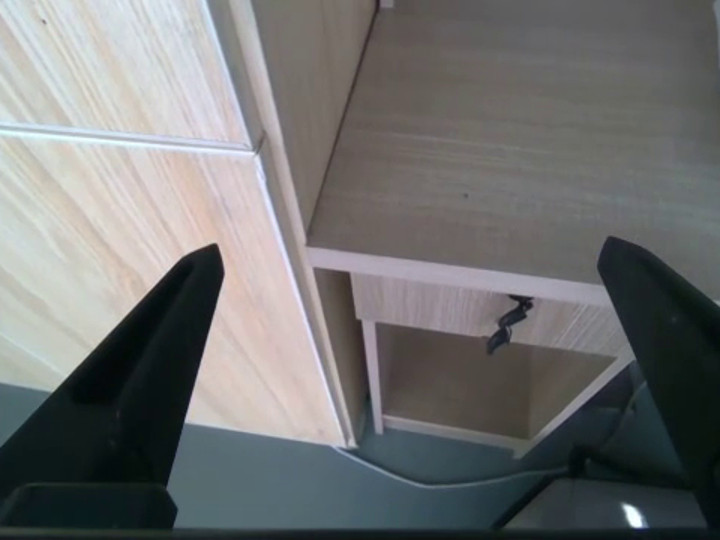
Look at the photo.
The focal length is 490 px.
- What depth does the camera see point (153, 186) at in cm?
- 31.7 cm
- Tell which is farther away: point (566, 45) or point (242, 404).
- Point (242, 404)
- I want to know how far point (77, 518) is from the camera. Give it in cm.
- 6.3 cm
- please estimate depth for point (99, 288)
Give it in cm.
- 46.0 cm
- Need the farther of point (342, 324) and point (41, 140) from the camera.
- Point (342, 324)
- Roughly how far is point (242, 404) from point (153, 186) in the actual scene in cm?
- 49.4 cm
